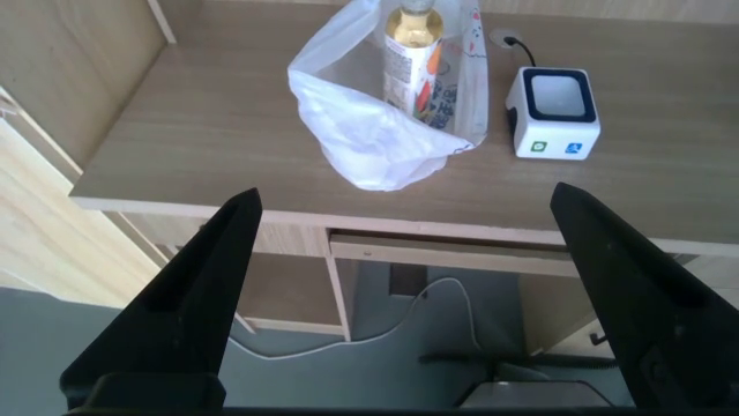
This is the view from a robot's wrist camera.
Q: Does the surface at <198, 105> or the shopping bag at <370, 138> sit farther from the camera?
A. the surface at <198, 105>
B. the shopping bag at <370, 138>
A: A. the surface at <198, 105>
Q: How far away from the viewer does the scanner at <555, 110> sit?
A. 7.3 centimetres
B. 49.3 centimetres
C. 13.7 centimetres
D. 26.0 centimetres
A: B. 49.3 centimetres
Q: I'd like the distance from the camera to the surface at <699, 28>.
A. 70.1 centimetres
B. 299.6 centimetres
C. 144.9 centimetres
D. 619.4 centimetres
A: A. 70.1 centimetres
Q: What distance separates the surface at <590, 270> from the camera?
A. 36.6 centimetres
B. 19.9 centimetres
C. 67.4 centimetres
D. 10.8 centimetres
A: D. 10.8 centimetres
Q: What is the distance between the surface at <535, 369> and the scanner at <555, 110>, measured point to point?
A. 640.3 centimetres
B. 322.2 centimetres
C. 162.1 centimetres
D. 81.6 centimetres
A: D. 81.6 centimetres
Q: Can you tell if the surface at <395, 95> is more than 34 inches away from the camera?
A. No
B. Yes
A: A. No
